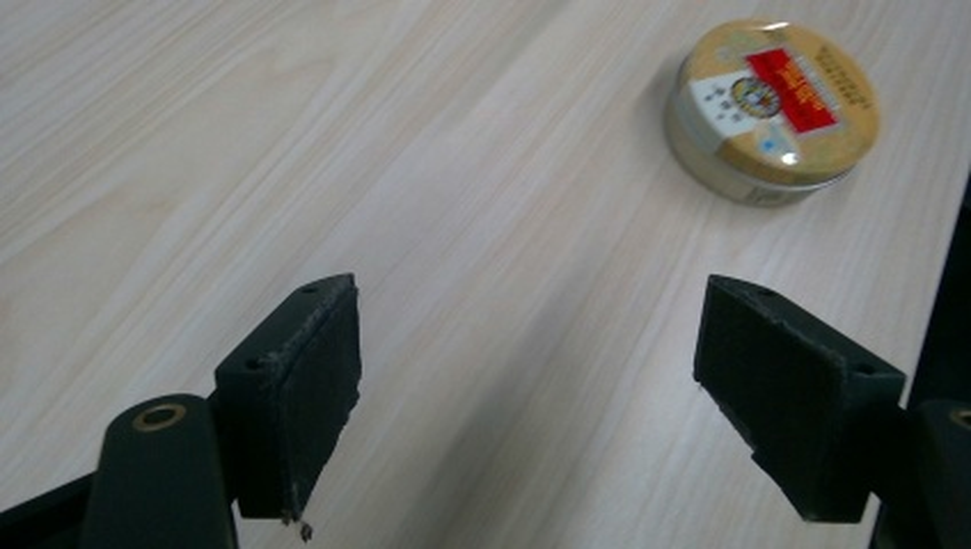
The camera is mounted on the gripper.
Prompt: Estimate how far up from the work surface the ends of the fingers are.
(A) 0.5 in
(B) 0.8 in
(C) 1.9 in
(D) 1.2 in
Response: (C) 1.9 in

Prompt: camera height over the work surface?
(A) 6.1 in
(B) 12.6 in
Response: (A) 6.1 in

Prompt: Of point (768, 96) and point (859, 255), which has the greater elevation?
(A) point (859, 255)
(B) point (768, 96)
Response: (B) point (768, 96)

